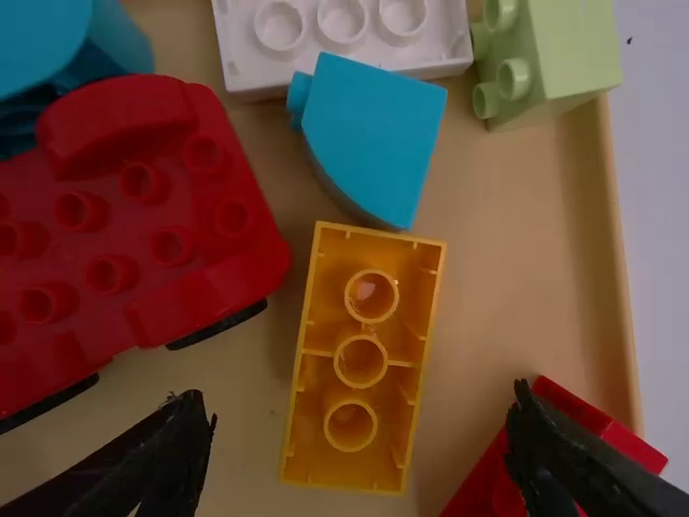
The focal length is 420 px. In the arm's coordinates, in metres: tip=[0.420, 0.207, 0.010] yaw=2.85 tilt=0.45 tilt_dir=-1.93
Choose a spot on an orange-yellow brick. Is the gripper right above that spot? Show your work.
Orange-yellow brick: pixel (361, 361)
Spot straight below the gripper: (354, 401)
Offset right in the picture ≈ 0.002 m
Offset up in the picture ≈ 0.009 m
Picture right, in the arm's axes = (cos(yaw), sin(yaw)) = (cos(2.85), sin(2.85)) = (-0.958, 0.287)
Picture up, in the arm's axes = (-sin(yaw), cos(yaw)) = (-0.287, -0.958)
Move = offset right · picture right + offset up · picture up = 0.002 · (-0.958, 0.287) + 0.009 · (-0.287, -0.958) = (-0.004, -0.008) m
New position = tip + move = (0.420, 0.207) + (-0.004, -0.008) = (0.416, 0.199) m
Length of the move = √((-0.004)² + (-0.008)²) = 0.009 m
Lined up (within 0.02 m)? 0.009 < 0.02, so yes
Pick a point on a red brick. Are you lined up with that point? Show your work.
Red brick: pixel (484, 474)
Spot straight below the gripper: (354, 401)
Offset right in the picture ≈ 0.040 m
Offset up in the picture ≈ -0.031 m
Picture right, in the arm's axes = (cos(yaw), sin(yaw)) = (cos(2.85), sin(2.85)) = (-0.958, 0.287)
Picture up, in the arm's axes = (-sin(yaw), cos(yaw)) = (-0.287, -0.958)
Move = offset right · picture right + offset up · picture up = 0.040 · (-0.958, 0.287) + (-0.031) · (-0.287, -0.958) = (-0.029, 0.041) m
New position = tip + move = (0.420, 0.207) + (-0.029, 0.041) = (0.391, 0.248) m
Length of the move = √((-0.029)² + 0.041²) = 0.050 m
Lined up (within 0.02 m)? 0.050 ≥ 0.02, so no
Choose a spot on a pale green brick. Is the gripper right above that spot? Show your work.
Pale green brick: pixel (560, 55)
Spot straight below the gripper: (354, 401)
Offset right in the picture ≈ 0.048 m
Offset up in the picture ≈ 0.082 m
Picture right, in the arm's axes = (cos(yaw), sin(yaw)) = (cos(2.85), sin(2.85)) = (-0.958, 0.287)
Picture up, in the arm's axes = (-sin(yaw), cos(yaw)) = (-0.287, -0.958)
Move = offset right · picture right + offset up · picture up = 0.048 · (-0.958, 0.287) + 0.082 · (-0.287, -0.958) = (-0.070, -0.065) m
New position = tip + move = (0.420, 0.207) + (-0.070, -0.065) = (0.350, 0.142) m
Length of the move = √((-0.070)² + (-0.065)²) = 0.096 m
Lined up (within 0.02 m)? 0.096 ≥ 0.02, so no
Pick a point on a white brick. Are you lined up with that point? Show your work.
White brick: pixel (345, 32)
Spot straight below the gripper: (354, 401)
Offset right in the picture ≈ -0.002 m
Offset up in the picture ≈ 0.097 m
Picture right, in the arm's axes = (cos(yaw), sin(yaw)) = (cos(2.85), sin(2.85)) = (-0.958, 0.287)
Picture up, in the arm's axes = (-sin(yaw), cos(yaw)) = (-0.287, -0.958)
Move = offset right · picture right + offset up · picture up = -0.002 · (-0.958, 0.287) + 0.097 · (-0.287, -0.958) = (-0.026, -0.093) m
New position = tip + move = (0.420, 0.207) + (-0.026, -0.093) = (0.394, 0.114) m
Length of the move = √((-0.026)² + (-0.093)²) = 0.097 m
Lined up (within 0.02 m)? 0.097 ≥ 0.02, so no
